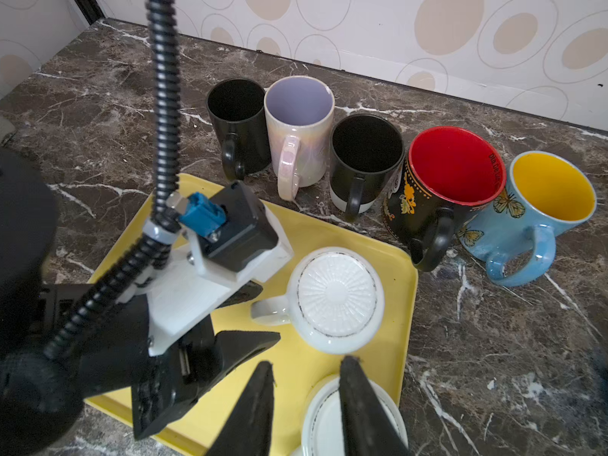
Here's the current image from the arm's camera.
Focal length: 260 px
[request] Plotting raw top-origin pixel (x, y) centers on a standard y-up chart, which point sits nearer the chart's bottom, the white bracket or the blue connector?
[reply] the blue connector
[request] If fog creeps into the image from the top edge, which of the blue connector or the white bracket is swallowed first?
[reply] the blue connector
